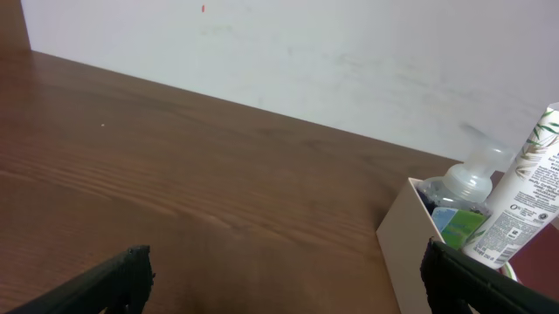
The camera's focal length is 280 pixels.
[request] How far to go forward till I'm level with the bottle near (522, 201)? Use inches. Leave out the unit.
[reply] 6.6
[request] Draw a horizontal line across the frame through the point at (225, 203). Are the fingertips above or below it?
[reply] below
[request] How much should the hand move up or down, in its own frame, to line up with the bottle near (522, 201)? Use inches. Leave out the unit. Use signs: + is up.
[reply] -3.7
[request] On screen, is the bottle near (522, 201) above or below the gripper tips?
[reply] above
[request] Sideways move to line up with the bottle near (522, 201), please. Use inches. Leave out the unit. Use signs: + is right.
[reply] 9.7
